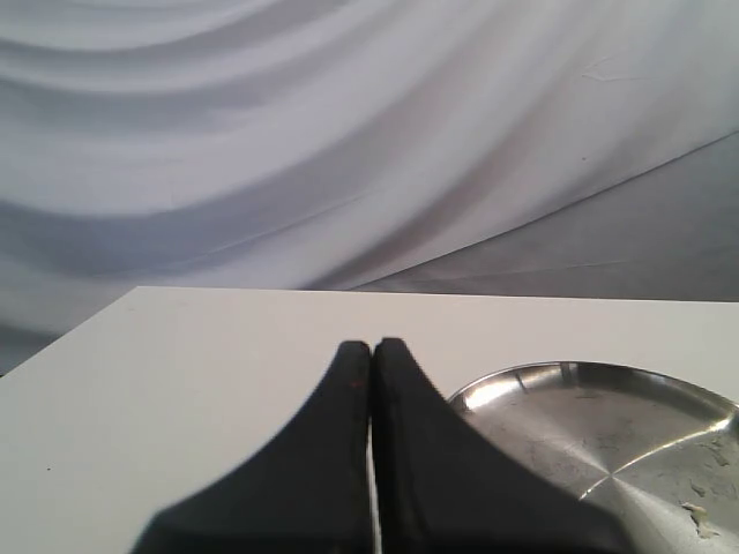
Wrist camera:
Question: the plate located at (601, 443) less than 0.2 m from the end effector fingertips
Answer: No.

